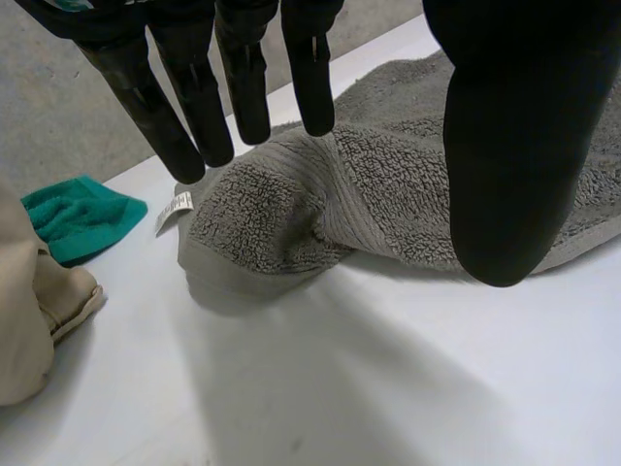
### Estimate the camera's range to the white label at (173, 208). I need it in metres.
0.385

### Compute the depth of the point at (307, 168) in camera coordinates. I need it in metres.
0.204

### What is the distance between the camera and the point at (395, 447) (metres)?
0.135

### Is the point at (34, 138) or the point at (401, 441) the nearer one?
point at (401, 441)

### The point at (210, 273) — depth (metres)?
0.224

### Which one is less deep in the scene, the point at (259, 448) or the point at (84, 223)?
point at (259, 448)

